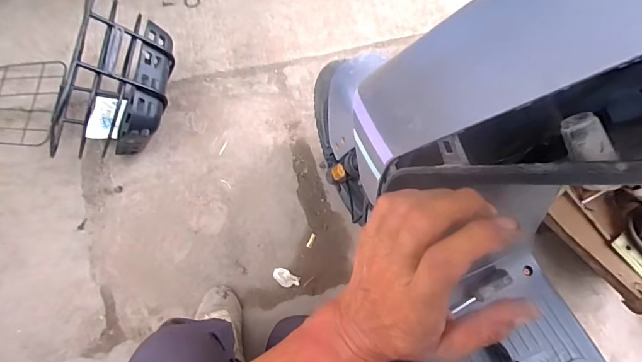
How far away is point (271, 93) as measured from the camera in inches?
42.36

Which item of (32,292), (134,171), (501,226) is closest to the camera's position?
(501,226)

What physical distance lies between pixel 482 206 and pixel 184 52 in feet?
3.521

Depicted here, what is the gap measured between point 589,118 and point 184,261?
2.821ft

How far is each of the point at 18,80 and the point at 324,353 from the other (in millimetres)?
1182

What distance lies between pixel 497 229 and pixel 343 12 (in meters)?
1.091

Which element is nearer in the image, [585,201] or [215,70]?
[585,201]

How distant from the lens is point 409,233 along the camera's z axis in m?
0.219

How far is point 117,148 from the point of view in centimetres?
95.3

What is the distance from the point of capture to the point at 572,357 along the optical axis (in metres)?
0.533

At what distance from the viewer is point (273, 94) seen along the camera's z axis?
3.526 feet

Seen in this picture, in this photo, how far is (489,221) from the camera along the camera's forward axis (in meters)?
0.211

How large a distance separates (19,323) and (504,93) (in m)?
1.036

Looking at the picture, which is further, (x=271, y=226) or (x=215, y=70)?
(x=215, y=70)

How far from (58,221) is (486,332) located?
1013mm

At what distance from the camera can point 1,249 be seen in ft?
2.849

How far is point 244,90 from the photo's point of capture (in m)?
1.073

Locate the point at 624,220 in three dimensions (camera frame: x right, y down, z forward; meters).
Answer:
(0.657, 0.087, 0.863)

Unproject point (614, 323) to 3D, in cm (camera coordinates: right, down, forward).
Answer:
(65.6, 32.0, 88.1)

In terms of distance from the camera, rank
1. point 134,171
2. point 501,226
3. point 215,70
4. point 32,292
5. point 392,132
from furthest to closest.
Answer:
point 215,70, point 134,171, point 32,292, point 392,132, point 501,226

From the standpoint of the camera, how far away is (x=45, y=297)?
32.63 inches

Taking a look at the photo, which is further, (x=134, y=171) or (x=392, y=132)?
(x=134, y=171)

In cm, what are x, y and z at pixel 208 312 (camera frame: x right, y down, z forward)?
(-24.9, 28.9, 81.9)
